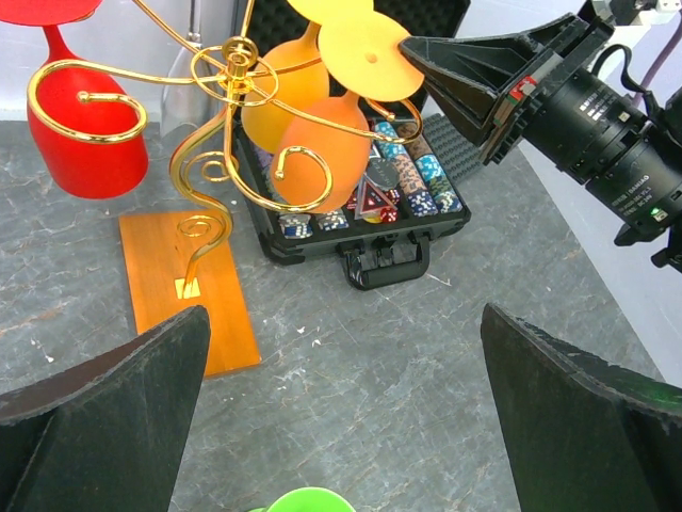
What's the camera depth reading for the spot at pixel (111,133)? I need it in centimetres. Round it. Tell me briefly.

Close to 35 centimeters.

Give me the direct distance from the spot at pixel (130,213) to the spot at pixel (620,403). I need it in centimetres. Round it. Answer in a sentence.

It comes to 60 centimeters.

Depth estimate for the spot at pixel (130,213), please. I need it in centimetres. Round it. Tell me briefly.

Depth: 58 centimeters.

